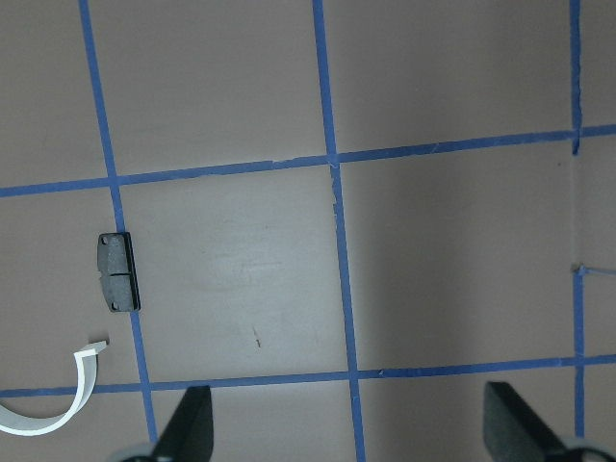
In the gripper's forward direction, the gap from the tips to the black block measures 32.7 centimetres.
The side offset from the fingertips to the black block works out to 22.5 centimetres to the left.
